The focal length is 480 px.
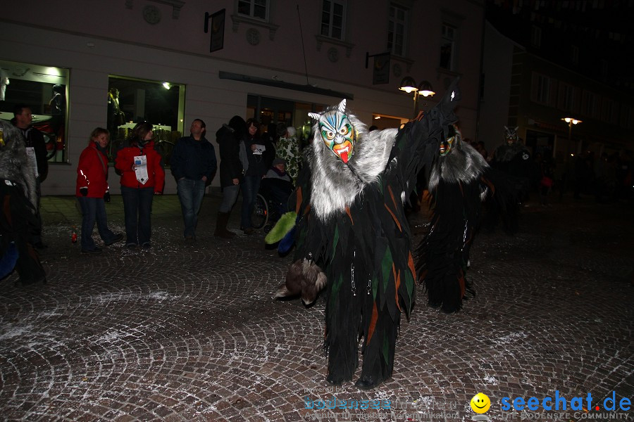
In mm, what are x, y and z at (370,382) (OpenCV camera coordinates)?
(367, 1172, 3248)

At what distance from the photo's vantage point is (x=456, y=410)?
10.0 feet

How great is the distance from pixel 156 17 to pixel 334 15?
19.5ft

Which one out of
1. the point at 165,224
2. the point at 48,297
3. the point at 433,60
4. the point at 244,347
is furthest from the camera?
the point at 433,60

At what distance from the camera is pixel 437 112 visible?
2.97 m

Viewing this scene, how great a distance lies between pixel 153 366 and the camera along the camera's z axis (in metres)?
3.49

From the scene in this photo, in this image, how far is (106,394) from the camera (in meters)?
3.09

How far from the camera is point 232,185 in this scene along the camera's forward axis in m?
8.05

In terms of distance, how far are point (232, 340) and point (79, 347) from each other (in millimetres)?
1178

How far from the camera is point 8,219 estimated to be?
4.80 metres

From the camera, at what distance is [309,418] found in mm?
2910

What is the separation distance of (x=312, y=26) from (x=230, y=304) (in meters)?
12.1

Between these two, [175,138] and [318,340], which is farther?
[175,138]

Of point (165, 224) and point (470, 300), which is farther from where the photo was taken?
point (165, 224)

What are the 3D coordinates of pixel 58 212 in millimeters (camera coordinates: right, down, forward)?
(-5098, 35, 9430)

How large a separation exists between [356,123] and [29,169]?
3.79 m

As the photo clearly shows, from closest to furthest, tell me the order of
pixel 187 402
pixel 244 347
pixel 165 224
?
pixel 187 402 → pixel 244 347 → pixel 165 224

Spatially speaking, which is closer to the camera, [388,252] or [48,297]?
[388,252]

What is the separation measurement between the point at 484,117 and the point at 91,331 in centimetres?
2458

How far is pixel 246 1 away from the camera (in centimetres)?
1362

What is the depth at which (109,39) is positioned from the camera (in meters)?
11.6

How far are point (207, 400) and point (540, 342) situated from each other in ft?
9.56

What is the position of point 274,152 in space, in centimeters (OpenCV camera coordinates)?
(-79, -108, 890)
